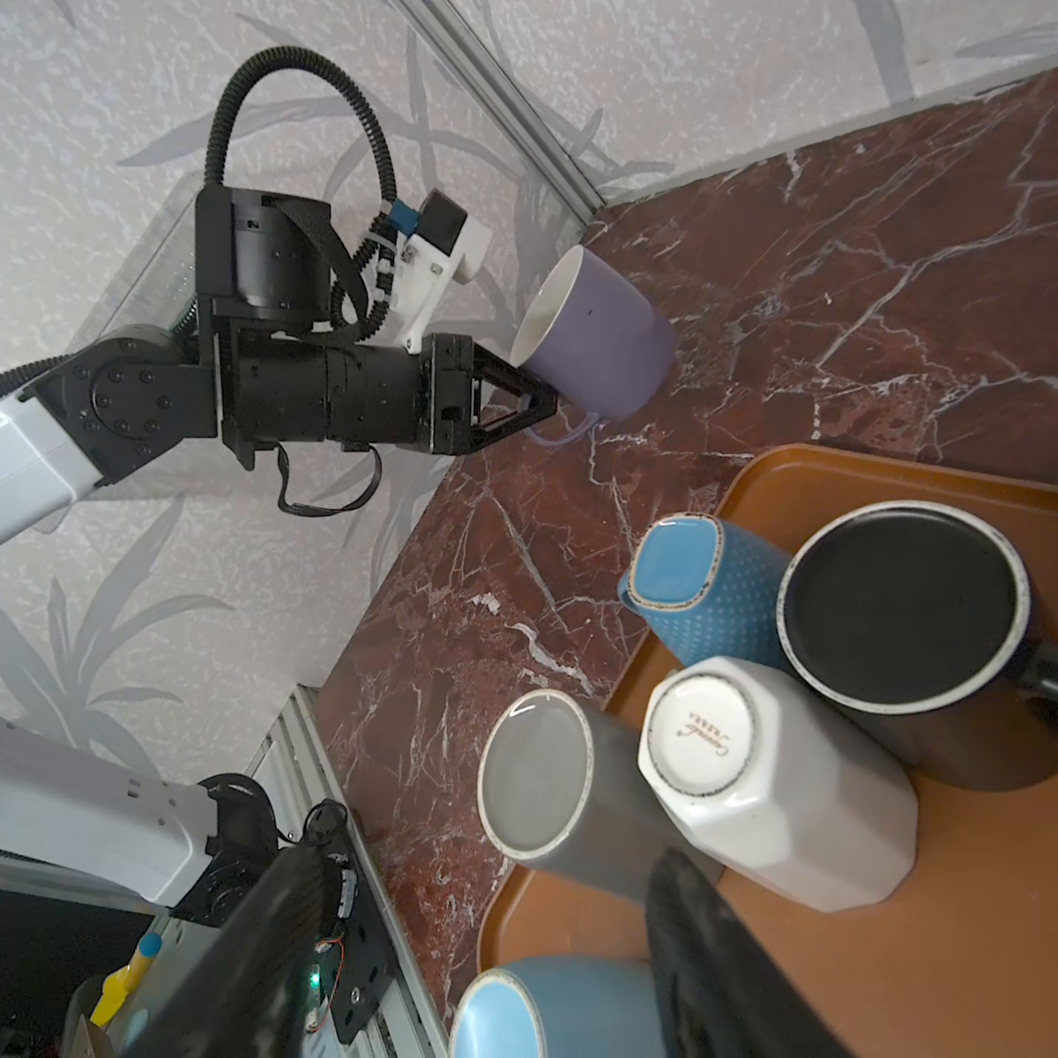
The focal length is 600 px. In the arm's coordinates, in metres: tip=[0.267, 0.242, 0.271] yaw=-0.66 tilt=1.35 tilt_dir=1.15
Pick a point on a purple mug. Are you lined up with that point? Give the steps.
Purple mug: at (599, 345)
Spot straight below the gripper: (963, 1033)
Error right in the picture ≈ -0.005 m
Error up in the picture ≈ 0.318 m
Picture right, in the arm's axes = (cos(yaw), sin(yaw)) = (cos(-0.66), sin(-0.66)) = (0.790, -0.613)
Picture up, in the arm's axes = (-sin(yaw), cos(yaw)) = (0.613, 0.790)
Move = error right × picture right + error up × picture up = -0.005 × (0.790, -0.613) + 0.318 × (0.613, 0.790) = (0.191, 0.254) m
Goal = tip + move = (0.267, 0.242) + (0.191, 0.254) = (0.458, 0.496) m
Length of the move = √(0.191² + 0.254²) = 0.318 m
Lined up (within 0.02 m)? 0.318 ≥ 0.02, so no
